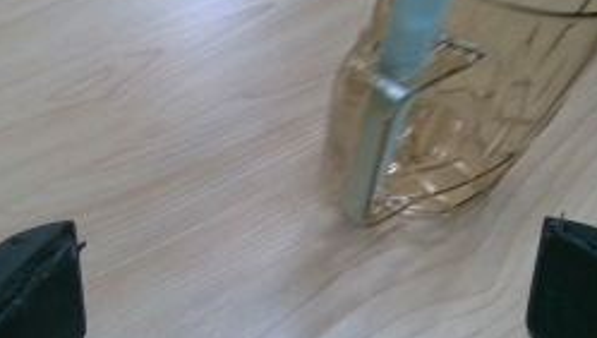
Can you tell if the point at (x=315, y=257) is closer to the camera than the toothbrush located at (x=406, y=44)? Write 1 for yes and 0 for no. 0
